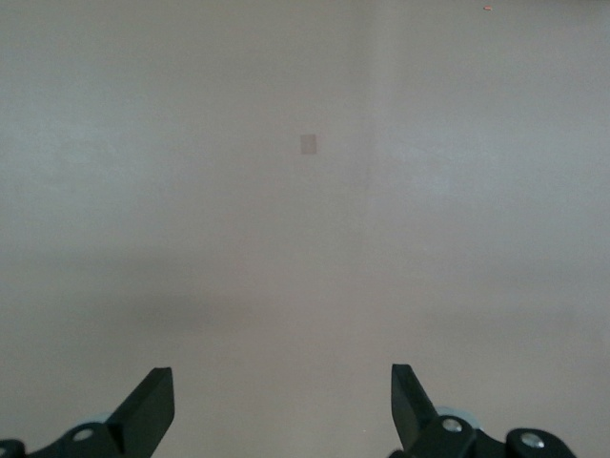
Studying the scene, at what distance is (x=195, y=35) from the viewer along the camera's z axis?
535 mm

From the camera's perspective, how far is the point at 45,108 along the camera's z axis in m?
0.537

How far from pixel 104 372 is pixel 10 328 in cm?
15.6

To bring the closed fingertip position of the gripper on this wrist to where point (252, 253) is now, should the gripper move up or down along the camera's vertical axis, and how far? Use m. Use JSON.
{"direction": "up", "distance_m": 0.031}

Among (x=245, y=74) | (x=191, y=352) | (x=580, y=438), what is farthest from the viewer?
(x=580, y=438)

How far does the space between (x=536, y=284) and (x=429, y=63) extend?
15.29 inches

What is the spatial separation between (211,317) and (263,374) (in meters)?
0.125

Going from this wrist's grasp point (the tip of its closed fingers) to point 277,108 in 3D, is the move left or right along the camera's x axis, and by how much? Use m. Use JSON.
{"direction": "left", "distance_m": 0.035}

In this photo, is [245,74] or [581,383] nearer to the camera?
[245,74]

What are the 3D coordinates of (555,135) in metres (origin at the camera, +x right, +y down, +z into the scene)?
(0.385, -0.151, 0.569)

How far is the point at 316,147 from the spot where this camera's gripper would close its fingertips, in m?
0.438

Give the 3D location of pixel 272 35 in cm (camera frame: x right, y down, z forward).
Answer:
(-5.3, -28.9, 53.9)

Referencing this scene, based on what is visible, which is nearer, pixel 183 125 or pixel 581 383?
pixel 183 125

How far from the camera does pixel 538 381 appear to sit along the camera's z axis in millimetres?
609

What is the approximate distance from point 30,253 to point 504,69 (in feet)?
2.536

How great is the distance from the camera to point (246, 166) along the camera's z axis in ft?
1.825

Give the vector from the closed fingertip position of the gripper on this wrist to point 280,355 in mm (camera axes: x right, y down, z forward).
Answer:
(-33, 133, 424)

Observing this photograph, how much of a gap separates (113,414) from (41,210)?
559 mm

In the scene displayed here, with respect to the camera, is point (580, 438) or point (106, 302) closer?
point (106, 302)

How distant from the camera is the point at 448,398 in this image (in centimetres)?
60.6

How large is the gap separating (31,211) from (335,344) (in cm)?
50.7

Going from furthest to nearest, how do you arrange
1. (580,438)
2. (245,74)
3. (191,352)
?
(580,438) → (191,352) → (245,74)

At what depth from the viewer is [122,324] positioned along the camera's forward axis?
1.882 feet

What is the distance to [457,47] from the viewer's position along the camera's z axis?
55.0cm

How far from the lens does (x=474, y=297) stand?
0.591 metres

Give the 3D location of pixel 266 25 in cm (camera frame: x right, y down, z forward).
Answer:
(-6.1, -30.4, 53.7)

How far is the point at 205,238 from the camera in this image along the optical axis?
1.853 feet
